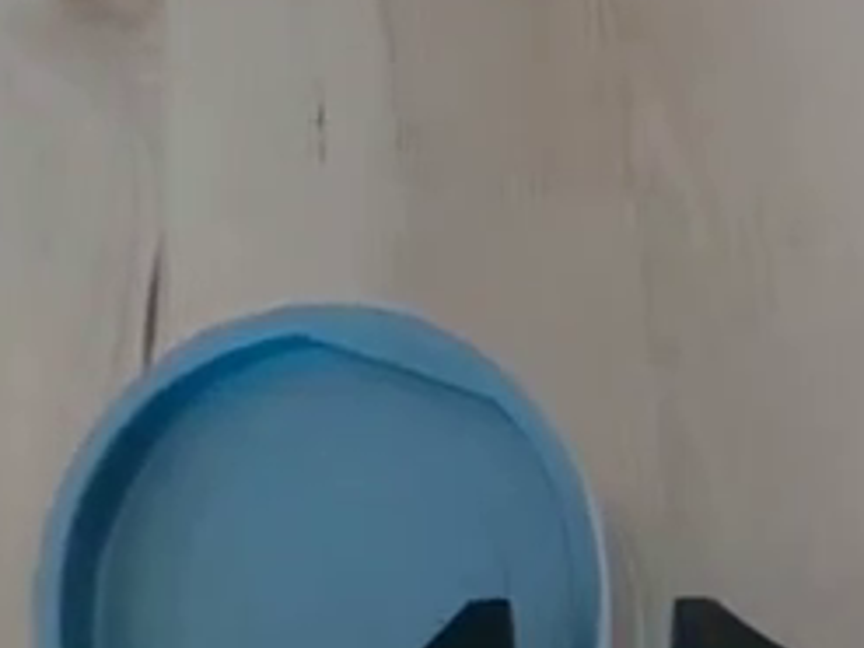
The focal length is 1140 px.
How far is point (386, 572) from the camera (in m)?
0.131
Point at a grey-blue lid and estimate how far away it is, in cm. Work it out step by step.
Position in the image: (327, 488)
Edges: (38, 624), (590, 515)
Span in the image = sqrt((590 - 38)^2 + (624 - 515)^2) = 563 px
True span ≈ 6.4 cm
Depth = focal length * true span / span in the image = 1140 * 6.4 / 563 = 13.0 cm
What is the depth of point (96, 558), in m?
0.136
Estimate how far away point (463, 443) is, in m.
0.131
